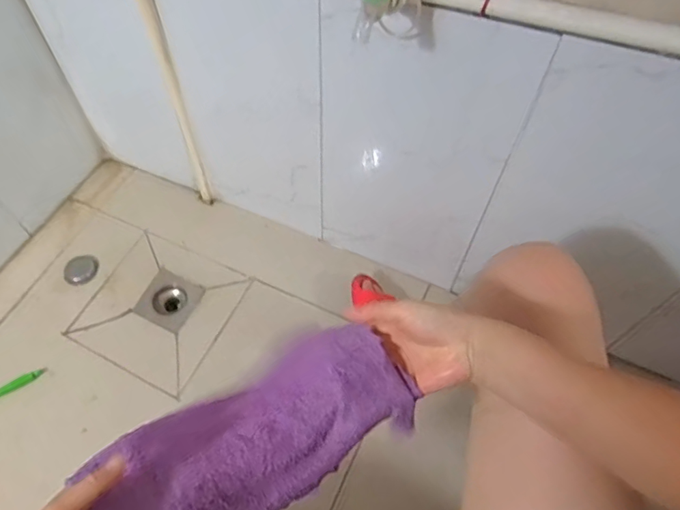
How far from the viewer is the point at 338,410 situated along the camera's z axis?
0.474m

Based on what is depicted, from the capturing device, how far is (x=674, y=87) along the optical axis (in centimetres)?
62.4

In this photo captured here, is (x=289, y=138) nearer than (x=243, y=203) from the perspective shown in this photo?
Yes

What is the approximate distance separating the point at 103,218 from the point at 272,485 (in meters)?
1.010

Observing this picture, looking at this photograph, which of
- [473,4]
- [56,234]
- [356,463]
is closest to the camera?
[473,4]

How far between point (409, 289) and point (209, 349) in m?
0.473

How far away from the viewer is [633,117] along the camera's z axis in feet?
2.233

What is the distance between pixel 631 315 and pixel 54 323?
3.870 feet

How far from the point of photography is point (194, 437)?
1.470 ft

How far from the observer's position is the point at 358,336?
20.38 inches

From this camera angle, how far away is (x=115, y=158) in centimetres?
133.6

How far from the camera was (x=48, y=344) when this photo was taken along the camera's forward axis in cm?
103.8

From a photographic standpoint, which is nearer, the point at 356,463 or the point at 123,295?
the point at 356,463

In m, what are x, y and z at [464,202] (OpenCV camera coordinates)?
(0.216, -0.092, 0.913)

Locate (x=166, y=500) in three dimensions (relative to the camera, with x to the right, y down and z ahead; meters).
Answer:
(-0.145, 0.205, 0.403)

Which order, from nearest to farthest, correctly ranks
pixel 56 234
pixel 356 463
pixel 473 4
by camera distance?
pixel 473 4 < pixel 356 463 < pixel 56 234

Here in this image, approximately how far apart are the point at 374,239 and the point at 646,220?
49.4 centimetres

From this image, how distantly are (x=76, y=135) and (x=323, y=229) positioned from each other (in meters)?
0.689

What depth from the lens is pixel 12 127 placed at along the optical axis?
3.409ft

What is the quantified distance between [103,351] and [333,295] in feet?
1.697

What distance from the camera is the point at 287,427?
46.8cm

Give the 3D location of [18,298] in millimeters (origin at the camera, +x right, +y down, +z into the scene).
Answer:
(-758, 102, 1104)
